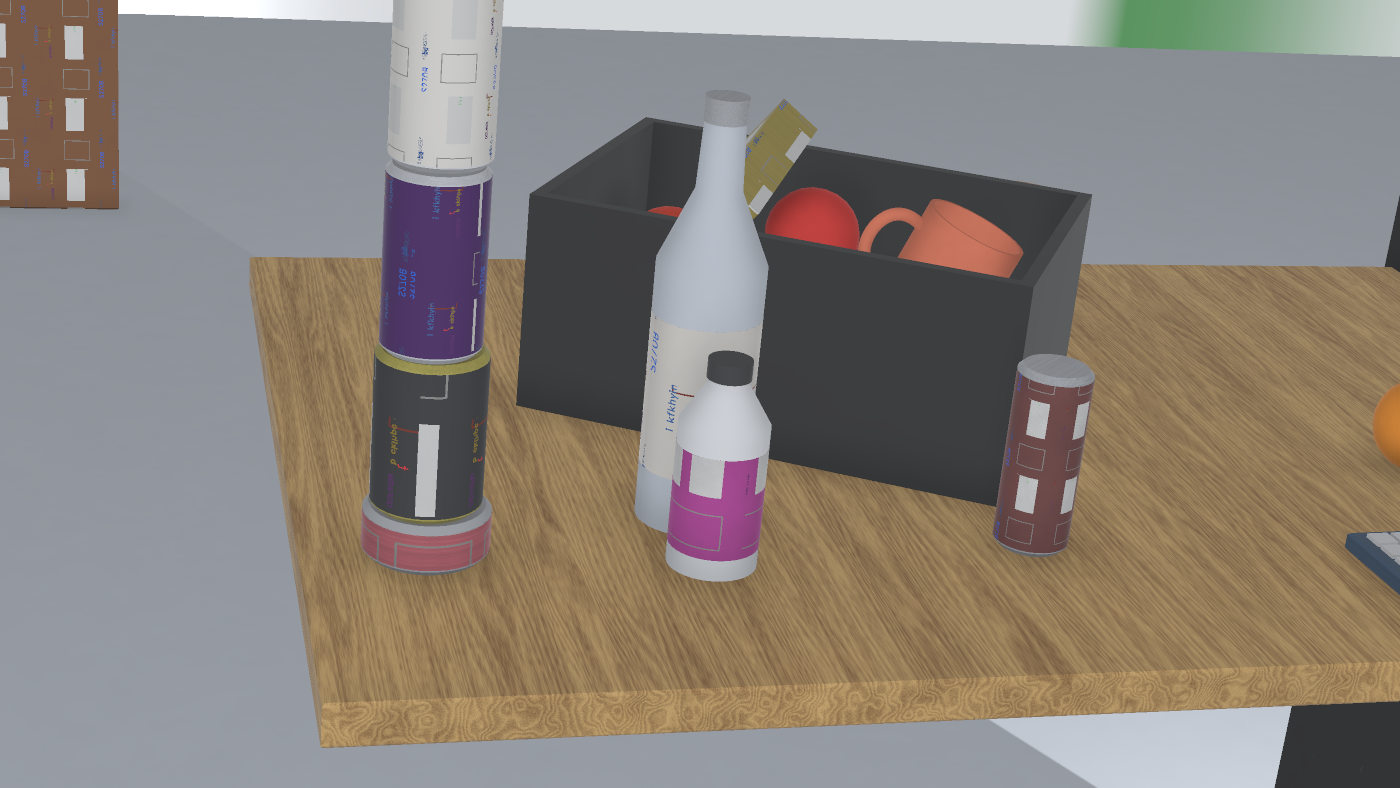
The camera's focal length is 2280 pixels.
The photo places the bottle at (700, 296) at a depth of 1.5 m.
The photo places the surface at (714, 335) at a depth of 1.5 m.
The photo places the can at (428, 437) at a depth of 1.4 m.
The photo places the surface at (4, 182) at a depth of 4.4 m.
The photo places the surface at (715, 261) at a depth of 1.5 m.
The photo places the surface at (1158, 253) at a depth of 4.8 m.
